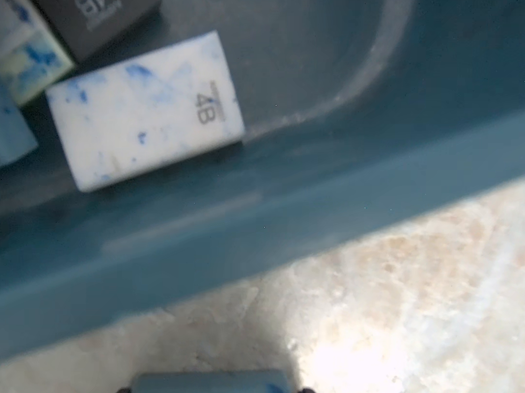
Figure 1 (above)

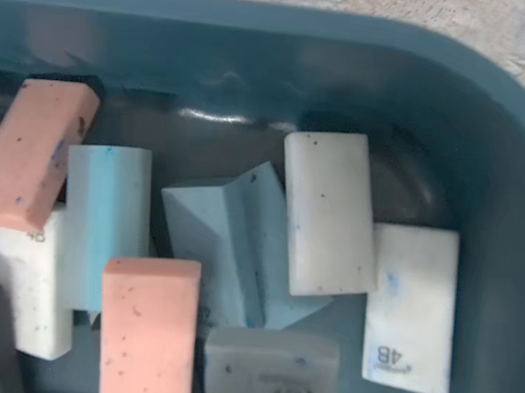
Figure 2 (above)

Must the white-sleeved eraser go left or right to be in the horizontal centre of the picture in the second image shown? left
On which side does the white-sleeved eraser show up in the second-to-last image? left
